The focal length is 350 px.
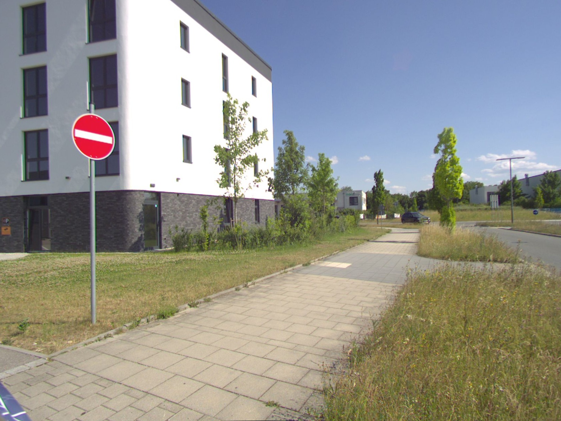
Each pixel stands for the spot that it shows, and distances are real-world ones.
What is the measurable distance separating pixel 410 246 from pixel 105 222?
1467 centimetres

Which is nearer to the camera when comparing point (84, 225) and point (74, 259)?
point (74, 259)

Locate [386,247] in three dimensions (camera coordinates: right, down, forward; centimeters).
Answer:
(496, 167, 1658)

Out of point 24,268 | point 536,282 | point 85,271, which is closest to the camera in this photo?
point 536,282

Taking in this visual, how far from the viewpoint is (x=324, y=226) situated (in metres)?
22.2

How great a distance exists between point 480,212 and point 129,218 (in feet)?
168

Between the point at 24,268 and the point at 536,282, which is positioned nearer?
the point at 536,282

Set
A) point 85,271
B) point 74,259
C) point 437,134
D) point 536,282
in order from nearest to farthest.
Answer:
point 536,282 → point 85,271 → point 74,259 → point 437,134

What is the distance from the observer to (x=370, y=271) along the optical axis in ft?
31.0

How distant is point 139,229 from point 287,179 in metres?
9.36

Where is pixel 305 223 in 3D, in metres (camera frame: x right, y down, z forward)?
(1.18, 0.60, 16.74)

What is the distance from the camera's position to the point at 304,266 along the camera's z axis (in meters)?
9.82

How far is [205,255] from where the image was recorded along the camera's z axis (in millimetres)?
12653

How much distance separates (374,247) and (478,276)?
377 inches

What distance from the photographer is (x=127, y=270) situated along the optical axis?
30.8 feet

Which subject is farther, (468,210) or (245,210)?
(468,210)

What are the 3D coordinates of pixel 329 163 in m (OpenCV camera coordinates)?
(3.87, -3.67, 28.10)

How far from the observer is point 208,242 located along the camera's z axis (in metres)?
14.6

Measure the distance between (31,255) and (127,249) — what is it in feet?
15.5

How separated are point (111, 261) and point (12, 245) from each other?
9723 mm

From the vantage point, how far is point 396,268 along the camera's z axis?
9862 mm

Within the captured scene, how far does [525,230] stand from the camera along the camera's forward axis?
1162 inches

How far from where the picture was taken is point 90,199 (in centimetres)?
1656
